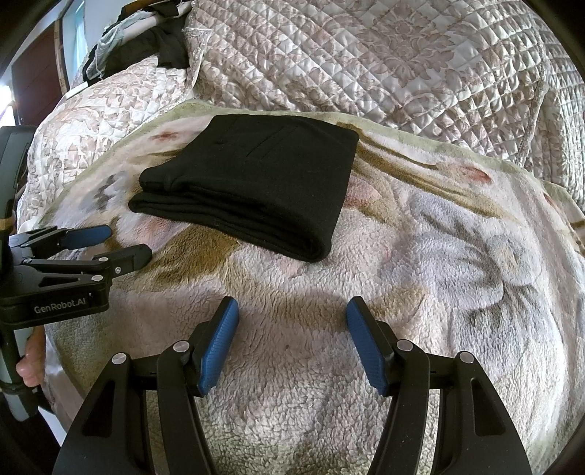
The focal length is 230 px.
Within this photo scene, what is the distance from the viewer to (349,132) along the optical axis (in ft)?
0.795

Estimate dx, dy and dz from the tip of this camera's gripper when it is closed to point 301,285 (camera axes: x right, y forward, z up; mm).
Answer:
(5, 0, 13)

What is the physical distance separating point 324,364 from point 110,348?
0.423 ft

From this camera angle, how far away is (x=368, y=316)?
0.303ft

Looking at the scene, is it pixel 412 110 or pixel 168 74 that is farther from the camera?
pixel 168 74

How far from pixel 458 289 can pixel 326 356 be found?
0.323 ft

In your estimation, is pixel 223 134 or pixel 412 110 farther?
pixel 412 110

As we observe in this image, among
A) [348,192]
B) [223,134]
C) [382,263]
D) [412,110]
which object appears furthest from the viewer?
[412,110]

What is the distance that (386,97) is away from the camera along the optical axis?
32.3 cm

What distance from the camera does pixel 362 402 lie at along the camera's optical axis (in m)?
0.080

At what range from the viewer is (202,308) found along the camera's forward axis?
0.117 m

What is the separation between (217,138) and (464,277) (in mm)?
274

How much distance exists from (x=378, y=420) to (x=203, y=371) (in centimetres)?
7.8

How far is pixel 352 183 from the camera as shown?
202mm

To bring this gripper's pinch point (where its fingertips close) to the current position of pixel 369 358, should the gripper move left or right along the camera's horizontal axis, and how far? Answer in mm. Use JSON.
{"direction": "right", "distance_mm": 30}

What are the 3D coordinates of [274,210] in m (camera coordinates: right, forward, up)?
(-0.010, 0.133, 0.021)

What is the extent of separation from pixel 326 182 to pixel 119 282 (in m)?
0.171

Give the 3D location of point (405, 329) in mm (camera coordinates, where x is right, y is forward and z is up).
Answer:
(62, 104, -45)

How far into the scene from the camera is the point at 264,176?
0.505 ft

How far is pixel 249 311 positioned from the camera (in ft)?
0.385

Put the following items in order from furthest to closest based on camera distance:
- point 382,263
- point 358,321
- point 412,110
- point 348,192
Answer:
point 412,110, point 348,192, point 382,263, point 358,321

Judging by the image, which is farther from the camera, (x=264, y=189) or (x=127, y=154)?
(x=127, y=154)

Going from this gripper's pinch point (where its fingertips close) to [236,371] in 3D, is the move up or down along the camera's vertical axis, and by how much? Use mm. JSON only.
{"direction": "down", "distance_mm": 24}

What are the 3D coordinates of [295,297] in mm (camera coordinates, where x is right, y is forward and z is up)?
(3, 124, -29)

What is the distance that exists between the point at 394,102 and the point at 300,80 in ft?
0.609

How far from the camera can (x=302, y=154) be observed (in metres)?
0.183

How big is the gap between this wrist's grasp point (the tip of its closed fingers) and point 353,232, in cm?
7.0
